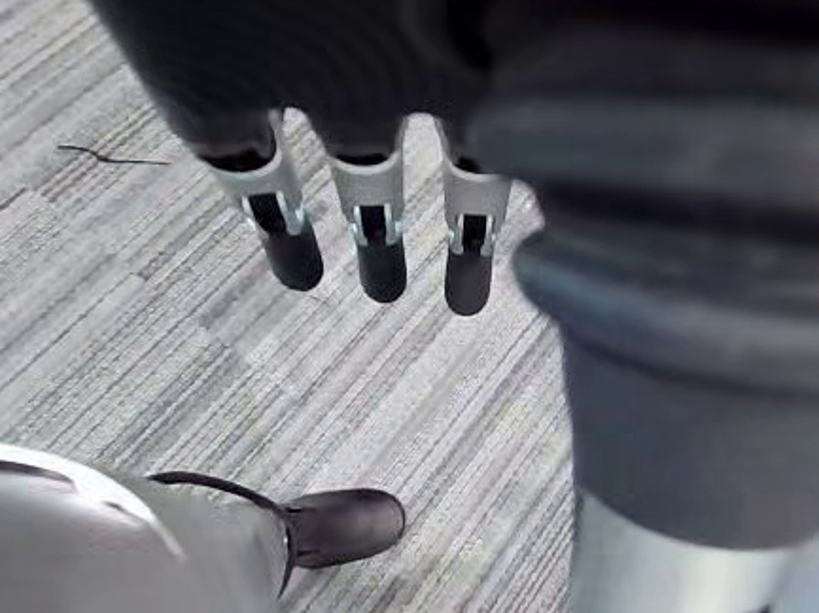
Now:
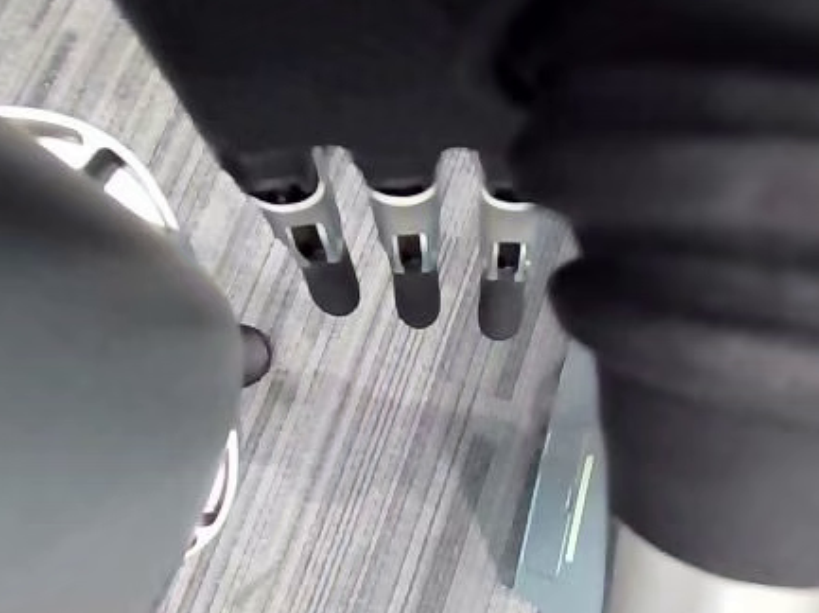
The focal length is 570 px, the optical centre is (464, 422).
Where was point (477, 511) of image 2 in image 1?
out of view
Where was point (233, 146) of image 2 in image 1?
on the gripper
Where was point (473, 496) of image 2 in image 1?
out of view
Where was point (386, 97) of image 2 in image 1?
on the gripper
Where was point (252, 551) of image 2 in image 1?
out of view
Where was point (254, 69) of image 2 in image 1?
on the gripper
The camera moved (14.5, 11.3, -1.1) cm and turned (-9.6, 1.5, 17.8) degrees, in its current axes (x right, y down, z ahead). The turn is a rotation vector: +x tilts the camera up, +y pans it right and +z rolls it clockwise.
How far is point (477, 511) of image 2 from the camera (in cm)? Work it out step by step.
Same point in image 1: out of view, so can't triangulate
Depth by eye: about 60.3 cm
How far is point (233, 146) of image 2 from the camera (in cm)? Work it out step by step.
Same point in image 1: it moves with the camera, so can't triangulate
Depth by eye: about 8.4 cm
